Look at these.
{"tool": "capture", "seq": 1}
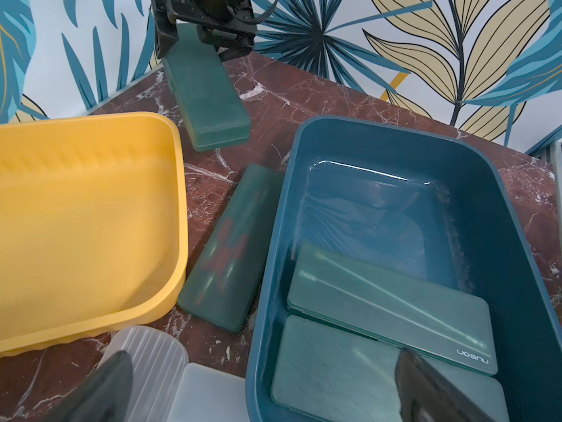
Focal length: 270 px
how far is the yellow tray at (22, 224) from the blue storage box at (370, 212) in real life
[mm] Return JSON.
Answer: {"result_mm": 441}
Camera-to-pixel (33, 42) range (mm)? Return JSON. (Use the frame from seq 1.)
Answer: {"result_mm": 360}
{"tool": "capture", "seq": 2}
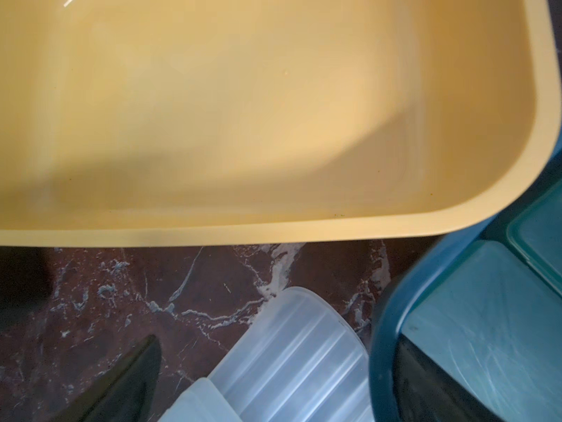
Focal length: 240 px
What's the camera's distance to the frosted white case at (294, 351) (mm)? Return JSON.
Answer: {"result_mm": 146}
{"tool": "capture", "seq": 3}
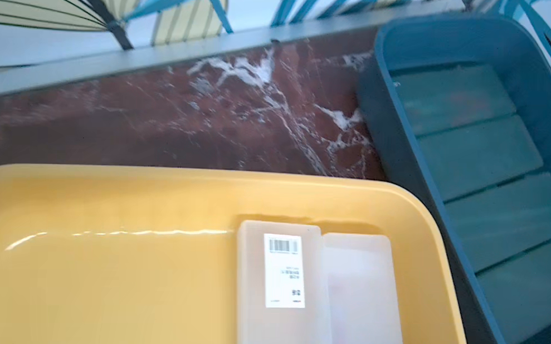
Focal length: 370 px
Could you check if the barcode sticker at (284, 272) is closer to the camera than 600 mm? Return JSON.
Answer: {"result": true}
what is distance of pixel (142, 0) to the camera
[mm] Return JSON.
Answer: {"result_mm": 348}
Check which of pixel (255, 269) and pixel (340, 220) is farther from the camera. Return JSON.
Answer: {"result": "pixel (340, 220)"}
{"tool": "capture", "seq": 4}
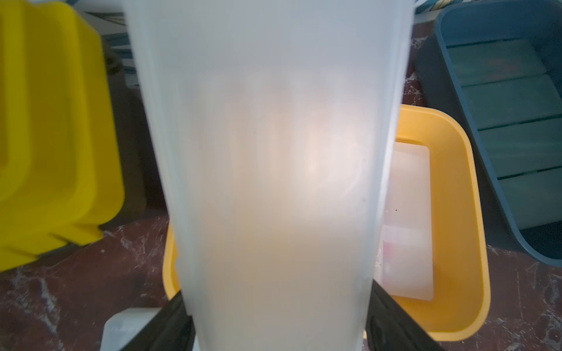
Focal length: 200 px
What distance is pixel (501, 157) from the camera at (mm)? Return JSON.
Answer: {"result_mm": 294}
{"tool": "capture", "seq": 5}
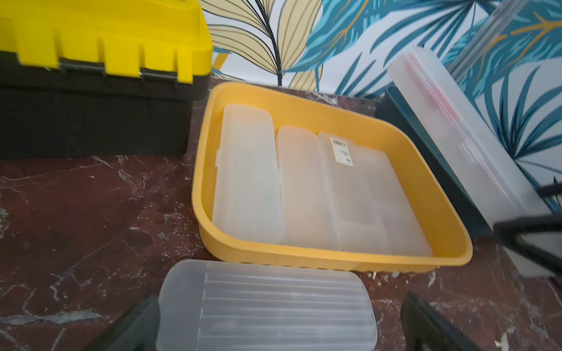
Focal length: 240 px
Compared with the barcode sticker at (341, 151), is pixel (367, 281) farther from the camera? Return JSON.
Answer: {"result": false}
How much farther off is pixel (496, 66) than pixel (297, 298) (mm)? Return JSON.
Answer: {"result_mm": 386}
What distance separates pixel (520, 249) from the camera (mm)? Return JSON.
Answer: {"result_mm": 184}
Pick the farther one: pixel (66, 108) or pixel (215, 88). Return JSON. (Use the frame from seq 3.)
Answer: {"result": "pixel (215, 88)"}
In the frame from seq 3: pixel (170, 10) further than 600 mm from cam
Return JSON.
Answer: {"result": false}
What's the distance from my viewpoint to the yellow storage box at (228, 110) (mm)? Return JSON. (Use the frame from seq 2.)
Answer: {"result_mm": 187}
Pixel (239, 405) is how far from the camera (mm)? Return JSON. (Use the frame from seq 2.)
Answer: {"result_mm": 144}
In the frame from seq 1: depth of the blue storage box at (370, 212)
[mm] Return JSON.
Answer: {"result_mm": 381}
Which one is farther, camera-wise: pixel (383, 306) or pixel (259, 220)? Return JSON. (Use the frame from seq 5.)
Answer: {"result": "pixel (383, 306)"}
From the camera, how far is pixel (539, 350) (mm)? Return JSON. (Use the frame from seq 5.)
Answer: {"result_mm": 349}
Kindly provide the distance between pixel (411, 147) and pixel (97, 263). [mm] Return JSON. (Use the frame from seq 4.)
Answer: {"result_mm": 461}
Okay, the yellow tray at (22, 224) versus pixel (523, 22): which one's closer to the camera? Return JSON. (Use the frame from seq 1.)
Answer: {"result": "yellow tray at (22, 224)"}
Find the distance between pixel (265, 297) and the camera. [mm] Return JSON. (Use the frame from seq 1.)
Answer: {"result_mm": 228}
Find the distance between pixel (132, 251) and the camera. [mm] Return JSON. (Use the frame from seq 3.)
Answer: {"result_mm": 280}
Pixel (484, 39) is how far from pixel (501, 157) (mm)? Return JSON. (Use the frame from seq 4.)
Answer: {"result_mm": 200}
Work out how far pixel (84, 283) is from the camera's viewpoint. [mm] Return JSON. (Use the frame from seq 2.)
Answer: {"result_mm": 191}
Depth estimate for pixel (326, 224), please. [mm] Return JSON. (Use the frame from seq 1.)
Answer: {"result_mm": 362}
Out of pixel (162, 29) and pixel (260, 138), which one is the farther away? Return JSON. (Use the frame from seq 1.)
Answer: {"result": "pixel (260, 138)"}
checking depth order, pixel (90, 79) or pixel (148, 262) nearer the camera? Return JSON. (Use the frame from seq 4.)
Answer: {"result": "pixel (90, 79)"}
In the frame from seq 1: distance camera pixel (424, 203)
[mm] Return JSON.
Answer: {"result_mm": 399}
